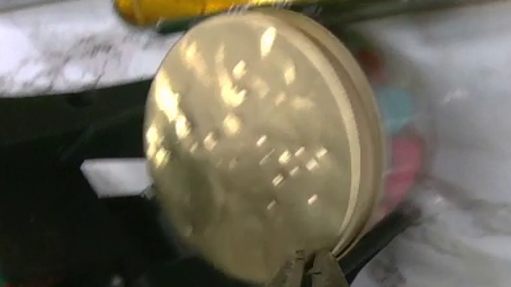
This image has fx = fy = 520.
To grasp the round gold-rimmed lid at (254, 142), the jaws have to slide left.
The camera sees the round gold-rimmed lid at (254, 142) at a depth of 6.0 inches.
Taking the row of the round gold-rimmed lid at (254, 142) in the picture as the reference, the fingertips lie below it.
